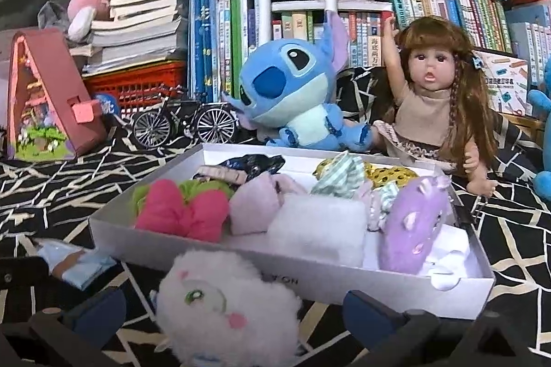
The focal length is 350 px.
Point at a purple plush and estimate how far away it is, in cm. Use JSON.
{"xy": [414, 220], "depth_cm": 19.3}
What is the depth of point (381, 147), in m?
0.473
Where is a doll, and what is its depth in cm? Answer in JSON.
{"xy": [440, 118], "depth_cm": 38.6}
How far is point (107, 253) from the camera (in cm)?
26.2
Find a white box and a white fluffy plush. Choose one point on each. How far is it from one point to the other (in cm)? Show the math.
White box: at (316, 281), depth ≈ 20.3 cm
White fluffy plush: at (217, 308), depth ≈ 16.2 cm
Difference in the image plane ≈ 5.8 cm
Depth difference = 20.3 − 16.2 = 4.1 cm
Distance = √(difference in the image plane² + depth difference²) = √(5.8² + 4.1²) = 7.1 cm
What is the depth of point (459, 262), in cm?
20.7
